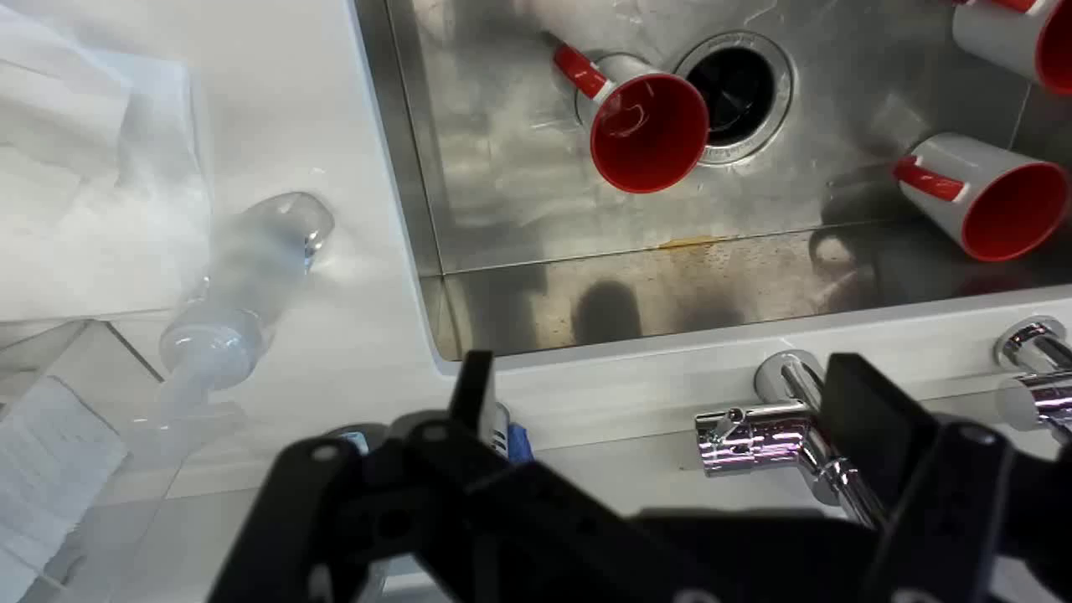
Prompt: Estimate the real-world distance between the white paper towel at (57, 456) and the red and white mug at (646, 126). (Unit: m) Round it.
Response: 0.50

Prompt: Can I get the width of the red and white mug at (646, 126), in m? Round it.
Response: 0.08

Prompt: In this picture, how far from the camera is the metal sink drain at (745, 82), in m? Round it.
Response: 0.54

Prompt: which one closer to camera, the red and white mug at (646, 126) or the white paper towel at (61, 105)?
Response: white paper towel

